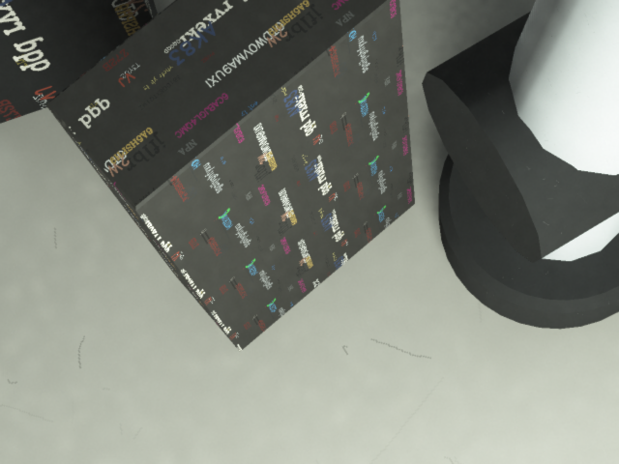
Prompt: Along the viewing direction, how far away is point (44, 93) (centimeters)? No need to be exact. Just the number.
Response: 56

Prompt: In this picture, how far from the camera is the box seen at (251, 143) (centimeters)? No need to be exact. Just the number.
Response: 38

Prompt: Identify whichever of point (423, 41) and point (608, 226) lies farther from the camera.
Response: point (423, 41)

Prompt: What's the distance from my viewpoint to point (506, 269) (centimeters)? No need to be exact. Just the number.
Response: 50

Prompt: What's the z-distance of point (75, 214) from the camera (centimeters)? No need to be exact. Just the number.
Response: 56

Prompt: Find the depth of point (505, 337). In centimeters, please. No need to be exact. Just the number.
Response: 53

Prompt: In this photo, does point (384, 220) lie less than 100 centimetres from the point the shot was taken from? (Y/N)
Response: Y

Prompt: Calculate the distance from point (506, 269) to the box seen at (251, 143). In centimeters, please. No need to be exact. Just the number.
Response: 16

